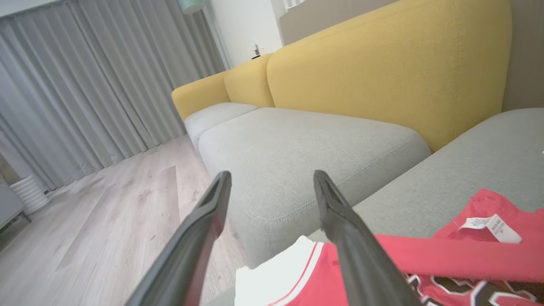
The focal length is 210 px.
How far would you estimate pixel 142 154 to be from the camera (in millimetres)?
2901

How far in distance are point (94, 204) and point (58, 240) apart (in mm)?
426

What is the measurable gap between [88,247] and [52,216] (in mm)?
1137

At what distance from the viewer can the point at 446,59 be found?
50.6 centimetres

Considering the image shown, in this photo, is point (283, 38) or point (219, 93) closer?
point (283, 38)

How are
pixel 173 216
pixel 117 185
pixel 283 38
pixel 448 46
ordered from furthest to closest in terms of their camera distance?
pixel 117 185 → pixel 283 38 → pixel 173 216 → pixel 448 46

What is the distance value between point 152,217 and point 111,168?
6.621 ft

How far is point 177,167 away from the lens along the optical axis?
194.5 cm

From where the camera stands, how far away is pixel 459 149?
1.317 feet

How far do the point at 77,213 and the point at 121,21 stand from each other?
241.3 cm

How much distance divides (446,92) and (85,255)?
1.771 meters

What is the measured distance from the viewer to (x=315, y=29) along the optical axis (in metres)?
1.269

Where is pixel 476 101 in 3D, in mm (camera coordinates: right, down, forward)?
(558, -168, 544)

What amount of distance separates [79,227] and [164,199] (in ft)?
2.275

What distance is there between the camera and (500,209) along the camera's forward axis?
0.781 feet

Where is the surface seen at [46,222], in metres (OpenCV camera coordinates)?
(-1.979, 0.530, 1.711)

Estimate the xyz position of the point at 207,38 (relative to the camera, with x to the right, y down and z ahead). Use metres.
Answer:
(-0.964, -1.845, 3.037)

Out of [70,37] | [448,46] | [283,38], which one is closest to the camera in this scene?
[448,46]

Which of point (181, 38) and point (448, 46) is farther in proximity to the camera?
point (181, 38)

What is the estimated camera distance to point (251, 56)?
221.3 centimetres

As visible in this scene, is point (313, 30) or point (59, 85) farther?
point (59, 85)

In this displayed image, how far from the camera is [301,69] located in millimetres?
1042

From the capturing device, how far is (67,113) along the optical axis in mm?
2551
